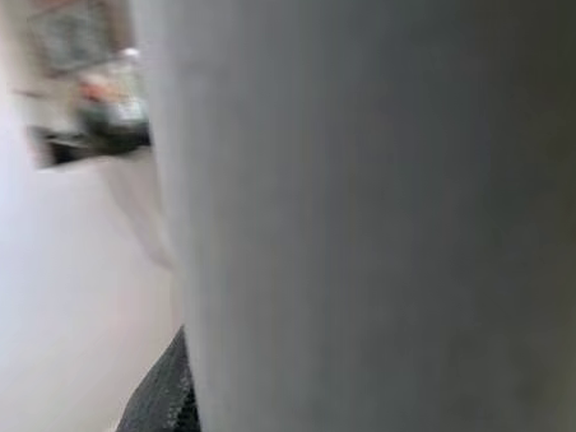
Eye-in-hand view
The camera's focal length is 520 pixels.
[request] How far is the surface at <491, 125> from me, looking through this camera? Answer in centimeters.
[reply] 6.0 cm.
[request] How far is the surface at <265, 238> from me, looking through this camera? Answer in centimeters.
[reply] 6.7 cm.
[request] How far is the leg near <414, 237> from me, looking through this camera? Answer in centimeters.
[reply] 6.4 cm.
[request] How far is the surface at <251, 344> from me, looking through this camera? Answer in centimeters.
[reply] 7.0 cm.
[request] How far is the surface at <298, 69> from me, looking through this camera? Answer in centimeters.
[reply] 6.2 cm.
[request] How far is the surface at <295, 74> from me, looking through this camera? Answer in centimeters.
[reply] 6.2 cm.
